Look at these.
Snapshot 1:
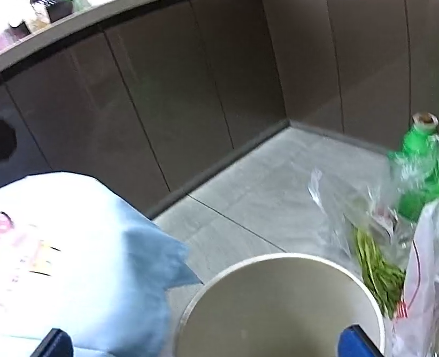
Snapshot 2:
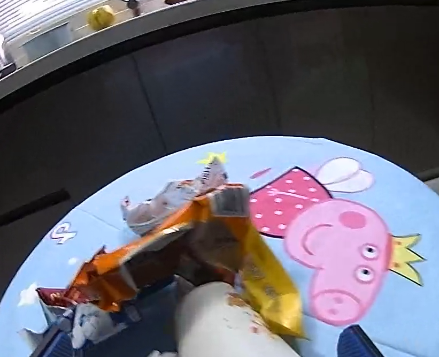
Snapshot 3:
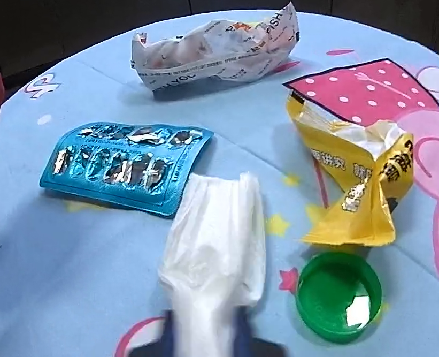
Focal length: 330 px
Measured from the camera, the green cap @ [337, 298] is 126 millimetres away.
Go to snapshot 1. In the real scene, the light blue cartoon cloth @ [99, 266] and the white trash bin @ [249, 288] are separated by 178 millimetres, point to point.
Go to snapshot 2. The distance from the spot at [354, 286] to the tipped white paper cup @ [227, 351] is 137 millimetres.
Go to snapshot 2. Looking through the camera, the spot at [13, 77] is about 753 millimetres away.
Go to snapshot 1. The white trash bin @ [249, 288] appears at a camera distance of 359 millimetres.
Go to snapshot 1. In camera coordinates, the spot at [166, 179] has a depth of 1247 millimetres.
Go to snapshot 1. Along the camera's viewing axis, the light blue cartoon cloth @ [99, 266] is 257 millimetres out.
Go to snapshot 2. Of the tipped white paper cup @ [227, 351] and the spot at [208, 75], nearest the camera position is the tipped white paper cup @ [227, 351].
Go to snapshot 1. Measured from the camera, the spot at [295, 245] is 980 millimetres away.
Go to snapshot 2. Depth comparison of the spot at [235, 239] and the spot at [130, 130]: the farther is the spot at [130, 130].
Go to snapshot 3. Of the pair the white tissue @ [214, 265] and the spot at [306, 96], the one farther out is the spot at [306, 96].
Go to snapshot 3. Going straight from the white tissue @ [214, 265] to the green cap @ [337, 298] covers 55 millimetres.
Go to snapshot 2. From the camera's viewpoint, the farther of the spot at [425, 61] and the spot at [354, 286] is the spot at [425, 61].
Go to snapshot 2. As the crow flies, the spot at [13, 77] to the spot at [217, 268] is 847 millimetres.
